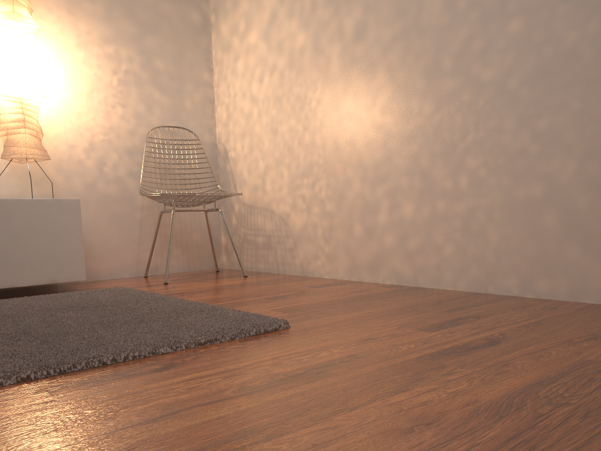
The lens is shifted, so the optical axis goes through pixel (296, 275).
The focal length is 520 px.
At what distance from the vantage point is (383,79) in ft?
7.51

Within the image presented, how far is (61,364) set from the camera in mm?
1099

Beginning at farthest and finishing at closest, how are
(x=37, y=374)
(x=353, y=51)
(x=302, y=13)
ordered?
(x=302, y=13)
(x=353, y=51)
(x=37, y=374)

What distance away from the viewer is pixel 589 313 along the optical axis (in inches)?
60.6

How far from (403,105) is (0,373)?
6.01ft

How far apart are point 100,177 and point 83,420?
94.6 inches

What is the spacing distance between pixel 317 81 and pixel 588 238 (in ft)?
5.00

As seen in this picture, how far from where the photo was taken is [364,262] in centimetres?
248

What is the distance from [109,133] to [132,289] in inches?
45.2

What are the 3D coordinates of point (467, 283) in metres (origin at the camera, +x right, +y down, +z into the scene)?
(0.68, 0.03, 2.06)

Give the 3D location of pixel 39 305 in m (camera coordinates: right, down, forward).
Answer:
(-0.96, 0.11, 1.94)

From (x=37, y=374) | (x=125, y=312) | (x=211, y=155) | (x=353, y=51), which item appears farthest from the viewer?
(x=211, y=155)

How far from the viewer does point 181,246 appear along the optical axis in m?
3.29

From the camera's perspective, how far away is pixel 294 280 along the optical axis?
8.62 feet

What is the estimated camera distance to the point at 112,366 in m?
1.14

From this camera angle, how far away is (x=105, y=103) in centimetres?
294

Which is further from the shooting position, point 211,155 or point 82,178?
point 211,155

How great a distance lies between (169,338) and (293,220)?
1.67 meters

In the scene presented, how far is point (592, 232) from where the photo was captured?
1681mm

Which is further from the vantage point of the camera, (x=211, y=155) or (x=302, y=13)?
(x=211, y=155)

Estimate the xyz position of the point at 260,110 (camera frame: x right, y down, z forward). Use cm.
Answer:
(-21, -96, 301)

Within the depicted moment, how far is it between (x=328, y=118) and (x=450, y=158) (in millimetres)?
756
